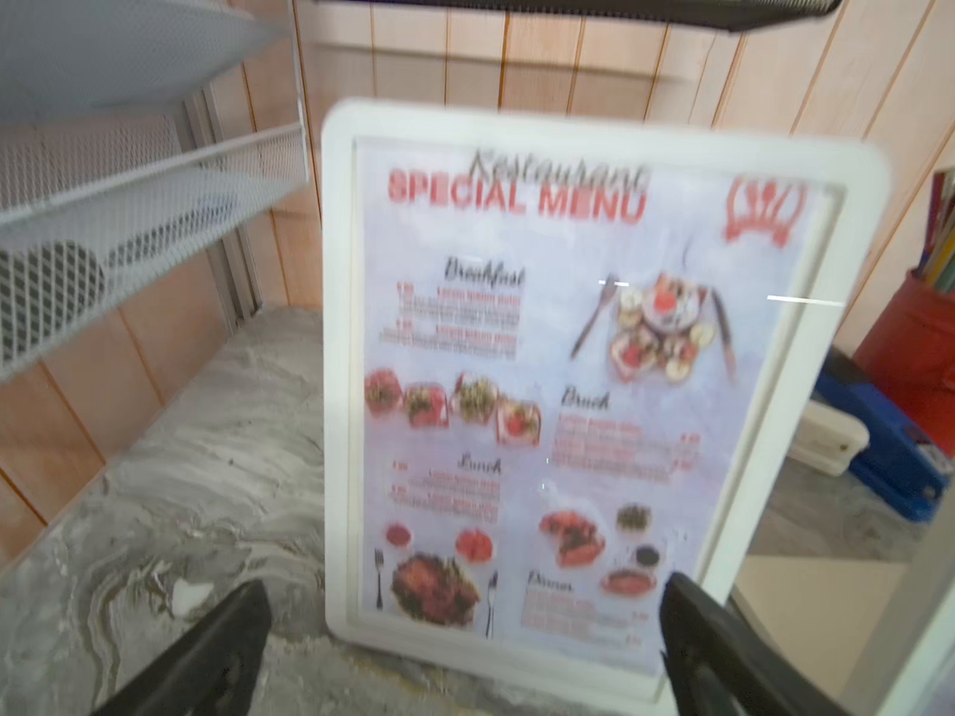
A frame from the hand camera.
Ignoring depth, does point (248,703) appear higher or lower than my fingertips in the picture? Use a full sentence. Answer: Point (248,703) is lower in the picture.
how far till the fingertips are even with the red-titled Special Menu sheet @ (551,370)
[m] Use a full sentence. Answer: The red-titled Special Menu sheet @ (551,370) lies ahead of the gripper tips, along the gripper axis, by 0.062 metres.
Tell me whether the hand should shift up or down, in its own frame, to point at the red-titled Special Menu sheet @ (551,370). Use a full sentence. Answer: In the gripper's frame, pointing straight at the red-titled Special Menu sheet @ (551,370) requires the gripper to move up.
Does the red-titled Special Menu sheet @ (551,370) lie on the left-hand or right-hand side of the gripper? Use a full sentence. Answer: Horizontally, the red-titled Special Menu sheet @ (551,370) is offset from the gripper to the right.
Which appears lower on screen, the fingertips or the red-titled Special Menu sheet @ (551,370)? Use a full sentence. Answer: In the picture, the fingertips appear lower than the red-titled Special Menu sheet @ (551,370).
